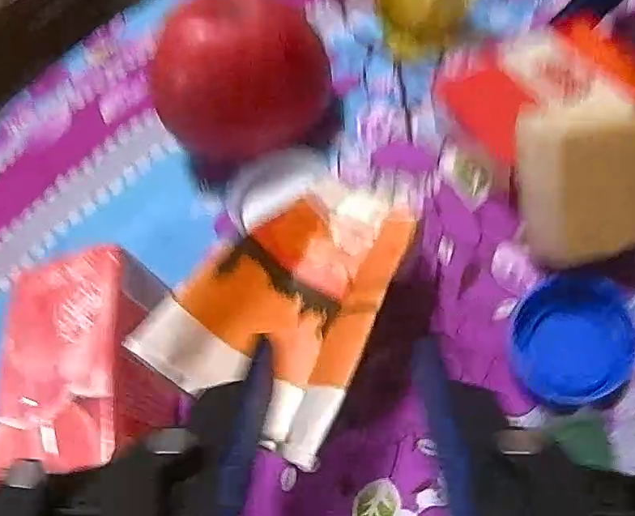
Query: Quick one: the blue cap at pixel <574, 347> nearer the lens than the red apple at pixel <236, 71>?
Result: Yes.
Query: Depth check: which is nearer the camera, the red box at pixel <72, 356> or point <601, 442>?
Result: Point <601, 442>.
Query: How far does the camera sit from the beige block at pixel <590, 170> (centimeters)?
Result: 12.0cm.
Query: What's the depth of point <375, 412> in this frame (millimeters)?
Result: 142mm.
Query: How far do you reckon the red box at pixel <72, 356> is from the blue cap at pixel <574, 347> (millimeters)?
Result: 151mm.
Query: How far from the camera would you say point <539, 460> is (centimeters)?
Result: 7.3cm.
